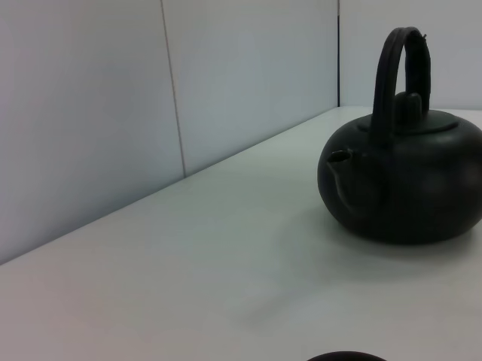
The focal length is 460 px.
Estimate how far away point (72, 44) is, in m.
0.42
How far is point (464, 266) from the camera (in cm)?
31.9
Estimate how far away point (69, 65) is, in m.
0.42
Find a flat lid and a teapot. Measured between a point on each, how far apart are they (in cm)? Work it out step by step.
Flat lid: at (421, 120), depth ≈ 34.1 cm
Teapot: at (403, 188), depth ≈ 31.7 cm
Difference across the image ≈ 5.4 cm
Depth difference = 34.1 - 31.7 = 2.4 cm
Total distance = sqrt(difference across the image^2 + depth difference^2) = sqrt(5.4^2 + 2.4^2) = 5.9 cm
